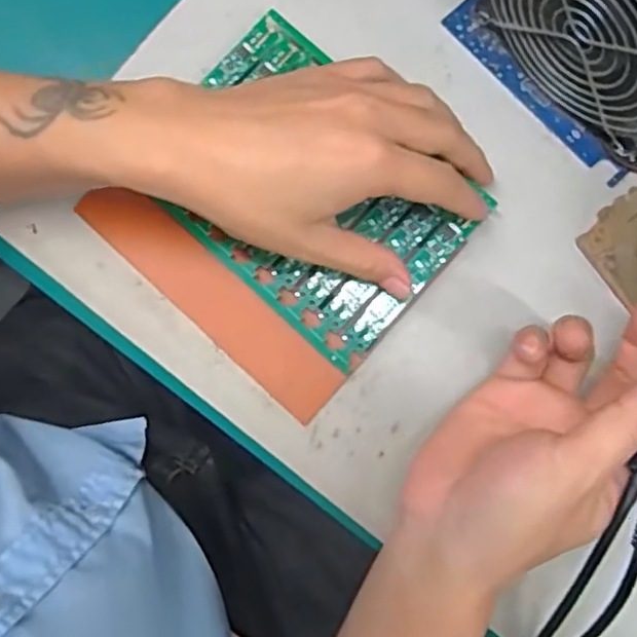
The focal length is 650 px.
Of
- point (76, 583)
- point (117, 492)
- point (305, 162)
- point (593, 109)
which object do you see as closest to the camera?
point (305, 162)

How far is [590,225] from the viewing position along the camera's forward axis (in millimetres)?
346

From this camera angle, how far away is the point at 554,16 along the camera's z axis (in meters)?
0.294

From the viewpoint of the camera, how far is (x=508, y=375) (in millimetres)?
316

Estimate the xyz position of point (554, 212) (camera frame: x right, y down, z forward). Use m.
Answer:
(0.131, -0.059, 0.350)

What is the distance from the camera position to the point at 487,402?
31.6cm

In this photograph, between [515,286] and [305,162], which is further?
[515,286]

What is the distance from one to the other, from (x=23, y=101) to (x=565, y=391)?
0.281 metres

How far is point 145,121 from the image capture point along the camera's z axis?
27.5 centimetres

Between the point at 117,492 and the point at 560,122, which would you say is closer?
the point at 560,122

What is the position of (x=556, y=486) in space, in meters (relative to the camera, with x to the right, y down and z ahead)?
(0.095, 0.066, 0.261)

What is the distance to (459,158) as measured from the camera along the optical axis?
0.320 m

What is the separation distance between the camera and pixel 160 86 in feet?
0.926

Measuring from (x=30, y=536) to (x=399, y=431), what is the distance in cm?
19.9

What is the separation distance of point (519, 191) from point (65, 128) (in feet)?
0.763

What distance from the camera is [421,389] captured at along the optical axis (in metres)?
0.348

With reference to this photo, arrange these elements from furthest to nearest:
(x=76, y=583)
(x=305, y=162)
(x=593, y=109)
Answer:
(x=76, y=583) → (x=593, y=109) → (x=305, y=162)

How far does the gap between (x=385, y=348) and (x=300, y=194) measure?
0.109 m

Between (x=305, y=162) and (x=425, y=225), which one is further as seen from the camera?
(x=425, y=225)

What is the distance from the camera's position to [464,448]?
301mm

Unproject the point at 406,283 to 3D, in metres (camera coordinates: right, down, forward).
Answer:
(0.045, -0.018, 0.327)

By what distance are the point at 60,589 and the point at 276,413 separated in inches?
5.35

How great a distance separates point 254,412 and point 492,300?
141 mm
